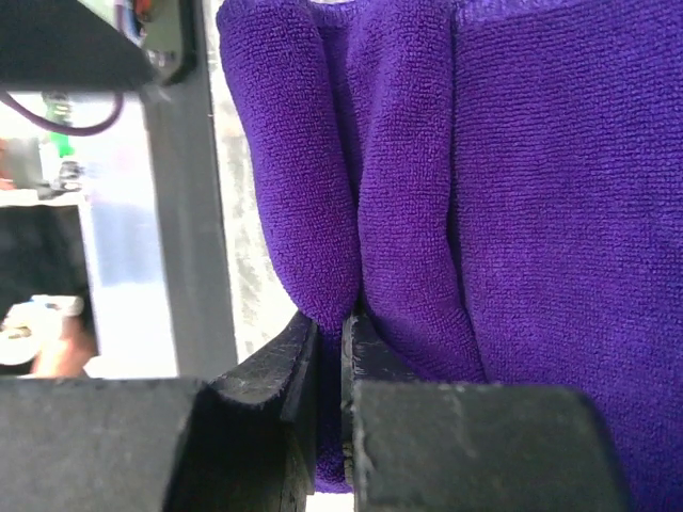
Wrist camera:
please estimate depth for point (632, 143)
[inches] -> I'd estimate 3.5in.
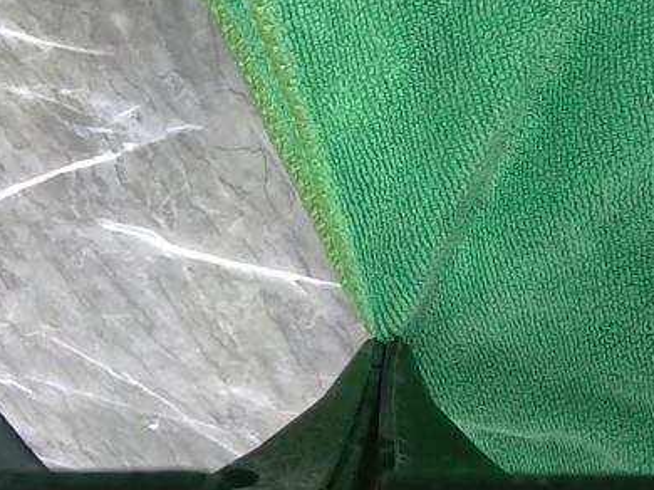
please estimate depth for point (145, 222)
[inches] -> I'd estimate 7.2in.
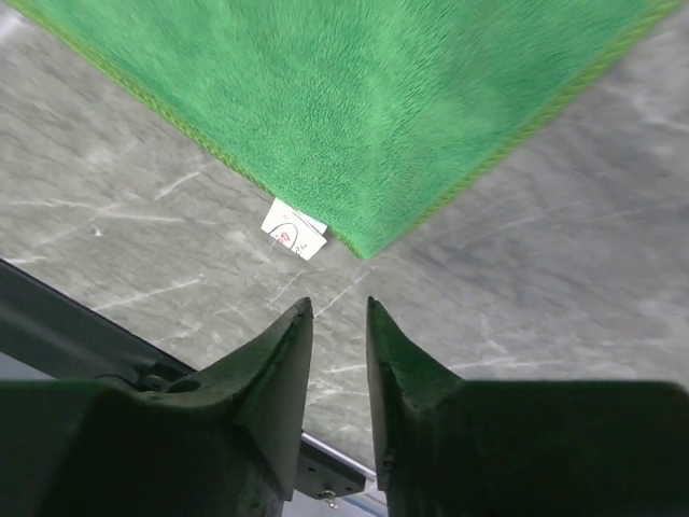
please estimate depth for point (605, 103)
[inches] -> I'd estimate 5.1in.
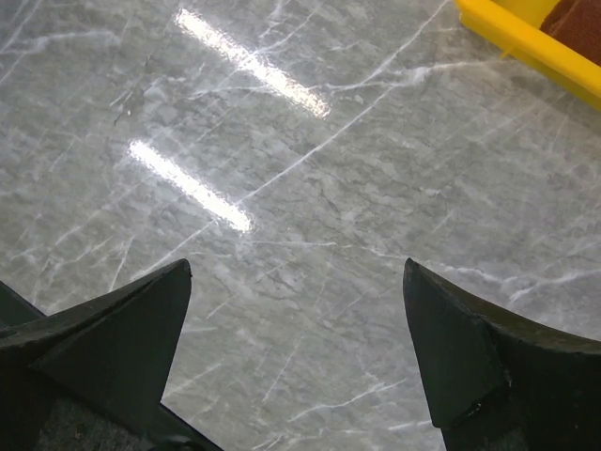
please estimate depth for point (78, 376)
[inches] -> I'd estimate 3.1in.
